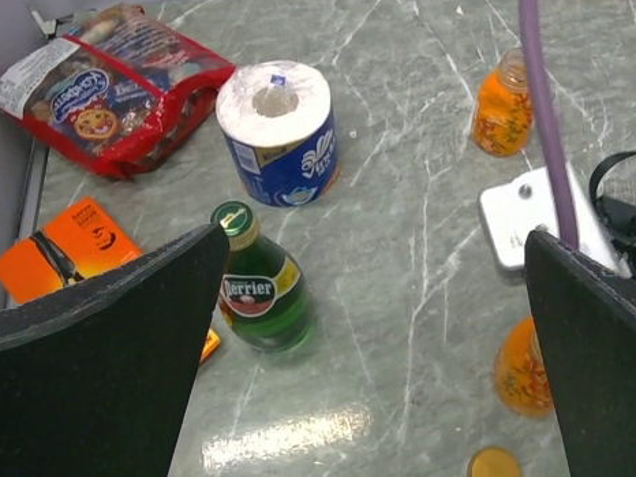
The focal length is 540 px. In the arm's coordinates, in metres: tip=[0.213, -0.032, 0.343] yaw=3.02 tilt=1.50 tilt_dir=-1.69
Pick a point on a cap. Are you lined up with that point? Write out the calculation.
Cap: pixel (234, 216)
Spot straight below the gripper: (372, 444)
Gap right in the image ≈ -0.087 m
Gap up in the image ≈ 0.092 m
Image right, in the arm's axes = (cos(yaw), sin(yaw)) = (cos(3.02), sin(3.02)) = (-0.993, 0.121)
Image up, in the arm's axes = (-sin(yaw), cos(yaw)) = (-0.121, -0.993)
Move = gap right · image right + gap up · image up = -0.087 · (-0.993, 0.121) + 0.092 · (-0.121, -0.993) = (0.075, -0.102) m
Goal = tip + move = (0.213, -0.032) + (0.075, -0.102) = (0.288, -0.134) m
Length of the move = √(0.075² + (-0.102)²) = 0.127 m
Lined up (within 0.02 m)? 0.127 ≥ 0.02, so no
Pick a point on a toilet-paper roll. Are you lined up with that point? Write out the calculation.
Toilet-paper roll: pixel (276, 120)
Spot straight below the gripper: (372, 444)
Gap right in the image ≈ -0.095 m
Gap up in the image ≈ 0.238 m
Image right, in the arm's axes = (cos(yaw), sin(yaw)) = (cos(3.02), sin(3.02)) = (-0.993, 0.121)
Image up, in the arm's axes = (-sin(yaw), cos(yaw)) = (-0.121, -0.993)
Move = gap right · image right + gap up · image up = -0.095 · (-0.993, 0.121) + 0.238 · (-0.121, -0.993) = (0.066, -0.248) m
Goal = tip + move = (0.213, -0.032) + (0.066, -0.248) = (0.279, -0.280) m
Length of the move = √(0.066² + (-0.248)²) = 0.257 m
Lined up (within 0.02 m)? 0.257 ≥ 0.02, so no
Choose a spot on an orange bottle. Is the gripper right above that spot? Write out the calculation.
Orange bottle: pixel (502, 111)
Spot straight below the gripper: (372, 444)
Gap right in the image ≈ 0.118 m
Gap up in the image ≈ 0.291 m
Image right, in the arm's axes = (cos(yaw), sin(yaw)) = (cos(3.02), sin(3.02)) = (-0.993, 0.121)
Image up, in the arm's axes = (-sin(yaw), cos(yaw)) = (-0.121, -0.993)
Move = gap right · image right + gap up · image up = 0.118 · (-0.993, 0.121) + 0.291 · (-0.121, -0.993) = (-0.152, -0.275) m
Goal = tip + move = (0.213, -0.032) + (-0.152, -0.275) = (0.061, -0.307) m
Length of the move = √((-0.152)² + (-0.275)²) = 0.314 m
Lined up (within 0.02 m)? 0.314 ≥ 0.02, so no
